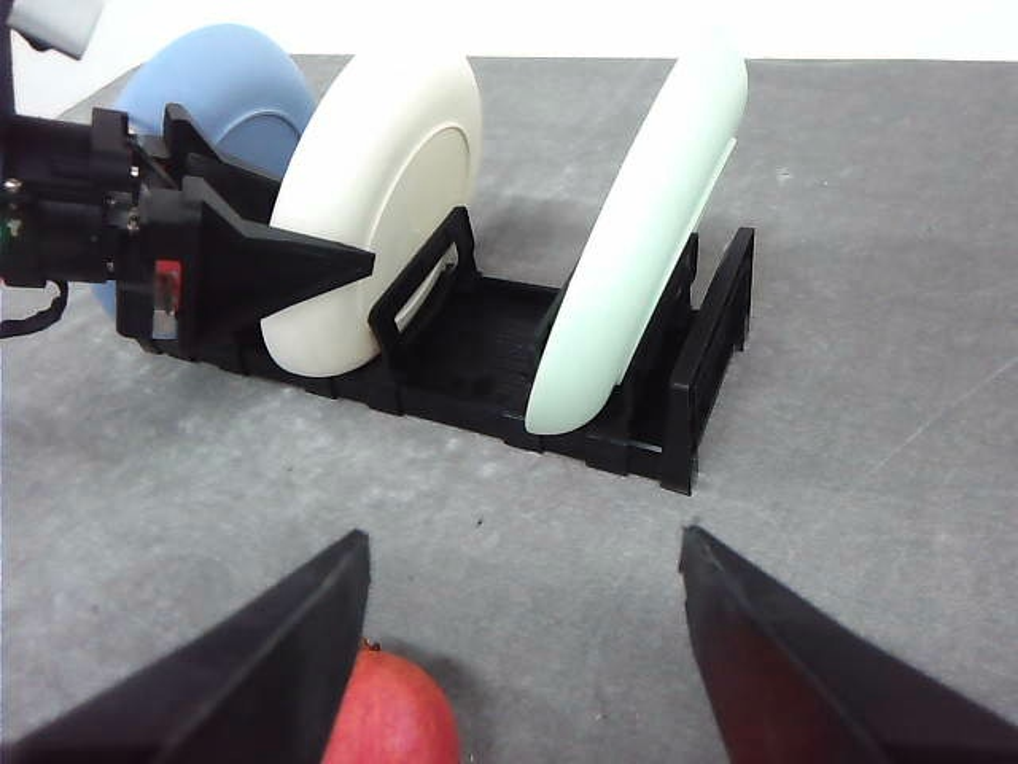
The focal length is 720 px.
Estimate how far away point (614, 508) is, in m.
0.36
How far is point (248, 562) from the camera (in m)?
0.38
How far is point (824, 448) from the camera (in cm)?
36.3
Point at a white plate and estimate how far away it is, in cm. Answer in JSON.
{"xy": [387, 155], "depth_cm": 32.4}
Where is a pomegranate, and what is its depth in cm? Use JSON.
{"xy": [393, 720], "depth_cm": 24.2}
